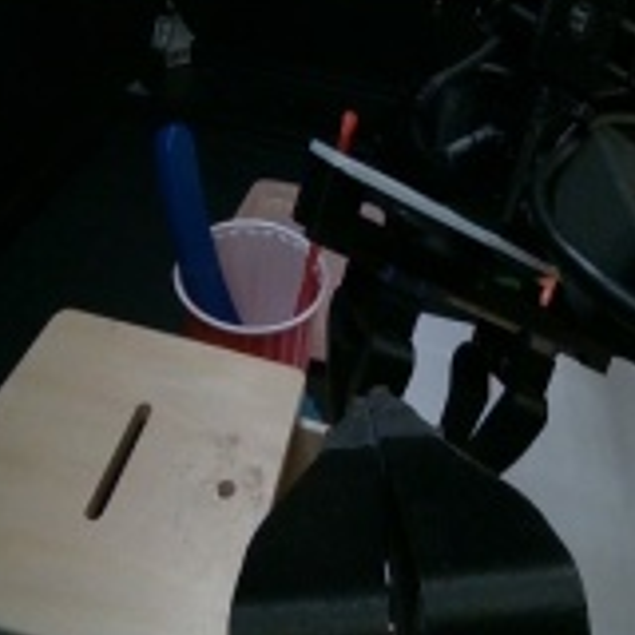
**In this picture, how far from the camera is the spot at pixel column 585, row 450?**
44.1 centimeters

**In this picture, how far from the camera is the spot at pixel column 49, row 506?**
26.4 centimeters

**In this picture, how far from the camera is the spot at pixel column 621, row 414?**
46.8 centimeters

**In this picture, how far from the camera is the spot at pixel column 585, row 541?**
38.7 centimeters

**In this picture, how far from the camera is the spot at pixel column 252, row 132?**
73.8 centimeters

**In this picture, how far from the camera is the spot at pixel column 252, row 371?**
32.4 centimeters

